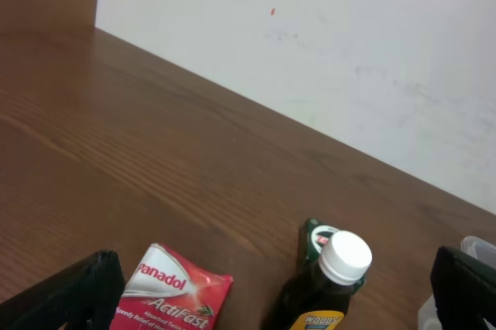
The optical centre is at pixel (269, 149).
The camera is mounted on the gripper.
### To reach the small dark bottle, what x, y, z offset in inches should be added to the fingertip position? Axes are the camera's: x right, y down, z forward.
(1.2, 2.6, 4.7)

